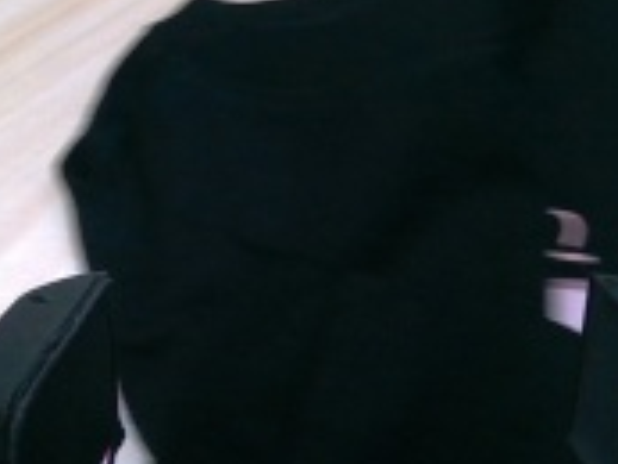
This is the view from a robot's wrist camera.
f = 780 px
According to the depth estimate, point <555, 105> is 19.3 cm from the camera.
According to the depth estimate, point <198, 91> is 20.2 cm from the camera.
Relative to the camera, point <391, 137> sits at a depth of 19.1 cm.
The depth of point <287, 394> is 16.1 cm.
